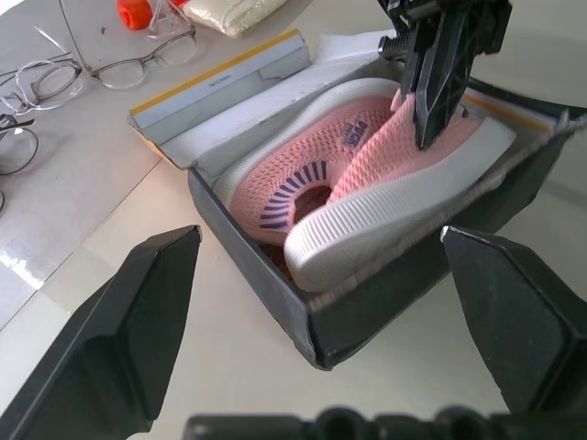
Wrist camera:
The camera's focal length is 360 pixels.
nearest to cam (the surface at x=271, y=152|the surface at x=61, y=149): The surface at x=271, y=152.
larger camera distance the surface at x=560, y=346 or the surface at x=469, y=130: The surface at x=469, y=130.
distance from camera to the surface at x=383, y=318: 18 cm.
